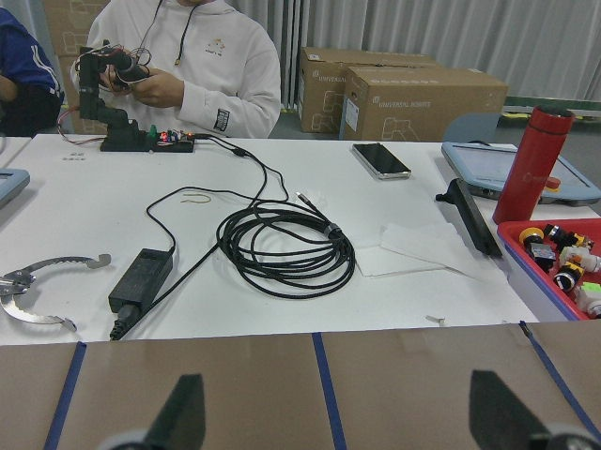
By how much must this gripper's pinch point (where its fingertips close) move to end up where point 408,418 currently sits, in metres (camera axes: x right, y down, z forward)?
(0.085, 0.119, 0.238)

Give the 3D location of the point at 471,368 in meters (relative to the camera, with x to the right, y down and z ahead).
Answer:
(0.174, 0.148, 0.449)

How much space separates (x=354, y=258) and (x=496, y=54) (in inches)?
127.26

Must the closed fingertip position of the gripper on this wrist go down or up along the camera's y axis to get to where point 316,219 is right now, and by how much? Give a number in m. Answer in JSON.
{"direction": "up", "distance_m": 0.067}

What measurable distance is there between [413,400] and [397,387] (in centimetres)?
1.9

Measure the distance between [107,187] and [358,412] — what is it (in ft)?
2.130

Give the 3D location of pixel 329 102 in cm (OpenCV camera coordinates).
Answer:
(17.6, -80.9, 288.3)

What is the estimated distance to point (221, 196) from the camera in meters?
0.837

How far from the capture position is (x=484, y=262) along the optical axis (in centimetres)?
71.9

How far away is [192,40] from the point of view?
3.903ft

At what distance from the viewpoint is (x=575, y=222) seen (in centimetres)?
77.6

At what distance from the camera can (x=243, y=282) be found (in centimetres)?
64.1

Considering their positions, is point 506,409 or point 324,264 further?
point 324,264

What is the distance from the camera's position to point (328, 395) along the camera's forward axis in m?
0.412

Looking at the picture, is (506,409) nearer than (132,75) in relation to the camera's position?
Yes

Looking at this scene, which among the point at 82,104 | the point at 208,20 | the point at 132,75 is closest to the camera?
the point at 82,104

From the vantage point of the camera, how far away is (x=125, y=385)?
404 millimetres

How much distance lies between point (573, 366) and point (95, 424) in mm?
474

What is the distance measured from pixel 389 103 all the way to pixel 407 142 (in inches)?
58.20

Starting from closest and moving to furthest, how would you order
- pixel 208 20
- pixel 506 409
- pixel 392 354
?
1. pixel 506 409
2. pixel 392 354
3. pixel 208 20

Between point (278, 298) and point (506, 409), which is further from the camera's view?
point (278, 298)

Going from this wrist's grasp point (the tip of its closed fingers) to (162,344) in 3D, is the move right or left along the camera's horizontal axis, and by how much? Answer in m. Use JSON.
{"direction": "left", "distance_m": 0.154}

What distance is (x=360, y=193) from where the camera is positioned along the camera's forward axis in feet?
2.897

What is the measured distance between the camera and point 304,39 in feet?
9.872

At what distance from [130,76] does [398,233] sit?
0.709 metres

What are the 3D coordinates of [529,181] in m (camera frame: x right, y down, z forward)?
(0.392, -0.076, 0.755)

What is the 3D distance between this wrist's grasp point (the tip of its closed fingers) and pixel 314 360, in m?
0.294
